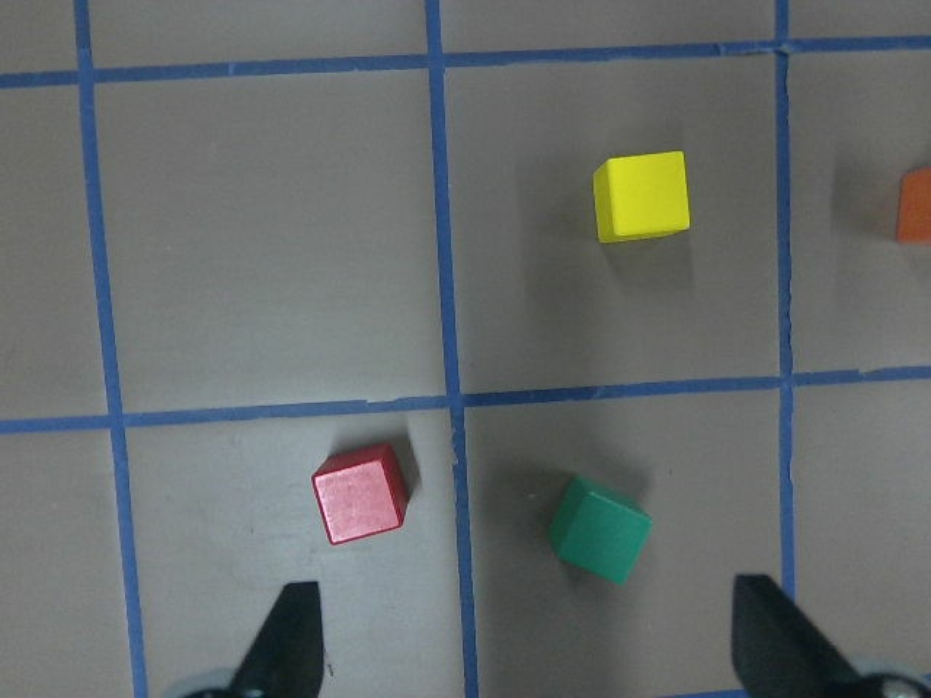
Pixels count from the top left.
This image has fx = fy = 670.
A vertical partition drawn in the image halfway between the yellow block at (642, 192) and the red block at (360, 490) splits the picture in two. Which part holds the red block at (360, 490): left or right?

left

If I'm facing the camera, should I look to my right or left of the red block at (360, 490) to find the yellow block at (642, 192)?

left

